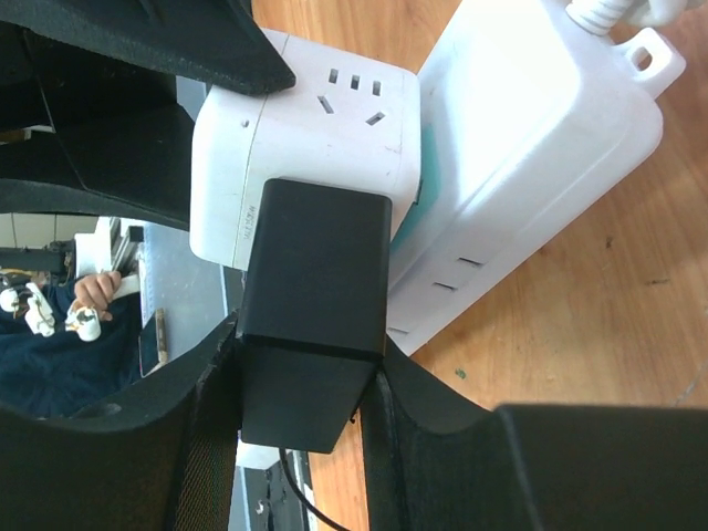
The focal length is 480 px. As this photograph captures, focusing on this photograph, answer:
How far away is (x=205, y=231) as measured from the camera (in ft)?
0.44

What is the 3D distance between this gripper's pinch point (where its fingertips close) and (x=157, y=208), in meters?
0.07

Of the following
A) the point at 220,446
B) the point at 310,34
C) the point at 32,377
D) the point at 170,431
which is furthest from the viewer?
the point at 32,377

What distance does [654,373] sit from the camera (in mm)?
147

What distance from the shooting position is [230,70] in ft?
0.37

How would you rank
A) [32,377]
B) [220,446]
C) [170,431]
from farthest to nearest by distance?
[32,377] → [220,446] → [170,431]

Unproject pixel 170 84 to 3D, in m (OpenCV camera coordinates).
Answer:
(-0.075, -0.074, 0.188)

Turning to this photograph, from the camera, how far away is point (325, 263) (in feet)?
0.35

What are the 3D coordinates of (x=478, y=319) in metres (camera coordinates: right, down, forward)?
(0.051, 0.022, 0.201)

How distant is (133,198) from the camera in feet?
0.52

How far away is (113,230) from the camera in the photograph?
39.89 inches

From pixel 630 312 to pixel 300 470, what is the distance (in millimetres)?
257

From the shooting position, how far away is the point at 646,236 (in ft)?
0.49

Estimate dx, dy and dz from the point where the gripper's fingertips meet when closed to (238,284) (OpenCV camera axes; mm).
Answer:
(-89, -1, 275)

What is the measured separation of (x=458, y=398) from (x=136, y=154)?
147 mm

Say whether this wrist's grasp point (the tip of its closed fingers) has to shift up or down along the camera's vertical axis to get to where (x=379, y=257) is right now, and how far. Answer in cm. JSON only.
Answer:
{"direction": "up", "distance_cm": 2.1}

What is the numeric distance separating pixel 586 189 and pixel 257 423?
10.1 centimetres

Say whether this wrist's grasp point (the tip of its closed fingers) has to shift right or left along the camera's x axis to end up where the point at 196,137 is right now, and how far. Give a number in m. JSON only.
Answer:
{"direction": "left", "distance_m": 0.024}

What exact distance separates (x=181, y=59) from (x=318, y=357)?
7.7cm

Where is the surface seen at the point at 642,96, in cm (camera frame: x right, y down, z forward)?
(6.5, -3.8, 11.0)

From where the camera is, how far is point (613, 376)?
0.16 meters

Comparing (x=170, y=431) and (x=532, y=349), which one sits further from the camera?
(x=532, y=349)

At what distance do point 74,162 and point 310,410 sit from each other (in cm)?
12.4

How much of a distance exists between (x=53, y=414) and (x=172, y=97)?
105.1cm

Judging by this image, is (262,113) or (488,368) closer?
(262,113)

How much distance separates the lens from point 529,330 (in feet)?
0.60

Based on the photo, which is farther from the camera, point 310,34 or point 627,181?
point 310,34
